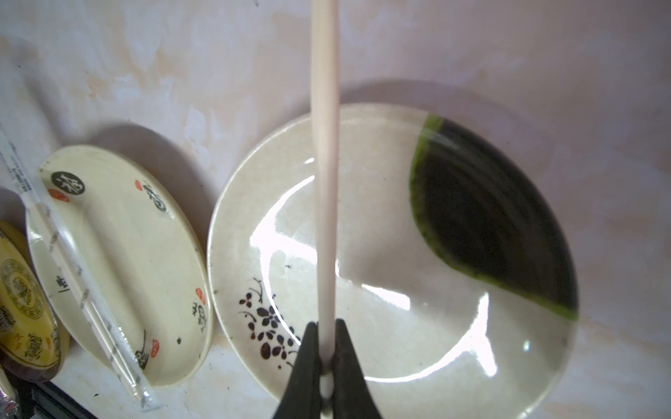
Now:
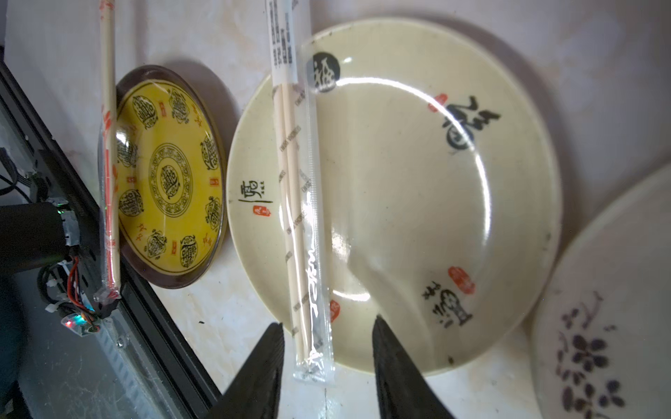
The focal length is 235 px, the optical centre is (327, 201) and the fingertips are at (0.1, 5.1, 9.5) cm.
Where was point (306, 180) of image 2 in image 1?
[77, 267]
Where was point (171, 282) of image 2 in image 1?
[44, 375]
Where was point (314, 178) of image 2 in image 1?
[85, 262]
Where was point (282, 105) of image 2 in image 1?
[38, 220]
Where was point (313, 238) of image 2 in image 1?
[103, 306]
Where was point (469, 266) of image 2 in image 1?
[200, 285]
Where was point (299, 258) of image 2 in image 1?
[98, 324]
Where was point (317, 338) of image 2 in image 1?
[135, 375]
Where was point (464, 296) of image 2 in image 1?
[204, 306]
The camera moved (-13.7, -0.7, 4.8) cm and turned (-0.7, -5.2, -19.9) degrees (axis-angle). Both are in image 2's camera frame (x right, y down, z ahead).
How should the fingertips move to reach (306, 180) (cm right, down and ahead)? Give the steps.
In image 1: (77, 267)
Lens distortion: small
Without the rotation = (77, 267) rotated by (0.7, 5.2, 19.9) degrees = (112, 181)
Disparity in x = 112 − 306 = -194 px
Pixels from centre = 112 − 327 = -215 px
Depth = (focal length × move right − pixels from centre × move ahead) ÷ disparity = (235 × (-13.7) − (-215) × 4.8) ÷ (-194) = (-3219.5 − (-1032)) ÷ (-194) = -2187.5 ÷ (-194) = 11.3 cm
Right of the camera = (x − centre x) × depth ÷ focal length = (306 − 327) × 11.3 ÷ 235 = -1.0 cm
Down from the camera = (y − centre y) × depth ÷ focal length = (180 − 201) × 11.3 ÷ 235 = -1.0 cm
From the fingertips = (right, down, depth) − fingertips = (-1.0, -1.0, 11.3) − (0.1, 5.1, 9.5) = (-1.1, -6.1, 1.8) cm
Would the fingertips close on that exact spot? no
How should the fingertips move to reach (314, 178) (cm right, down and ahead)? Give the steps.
In image 1: (85, 262)
Lens distortion: small
Without the rotation = (85, 262) rotated by (0.7, 5.2, 19.9) degrees = (120, 179)
Disparity in x = 120 − 314 = -194 px
Pixels from centre = 120 − 327 = -207 px
Depth = (focal length × move right − pixels from centre × move ahead) ÷ disparity = (235 × (-13.7) − (-207) × 4.8) ÷ (-194) = (-3219.5 − (-993.6)) ÷ (-194) = -2225.9 ÷ (-194) = 11.5 cm
Right of the camera = (x − centre x) × depth ÷ focal length = (314 − 327) × 11.5 ÷ 235 = -0.6 cm
Down from the camera = (y − centre y) × depth ÷ focal length = (178 − 201) × 11.5 ÷ 235 = -1.1 cm
From the fingertips = (right, down, depth) − fingertips = (-0.6, -1.1, 11.5) − (0.1, 5.1, 9.5) = (-0.7, -6.2, 2.0) cm
Would the fingertips close on that exact spot? no
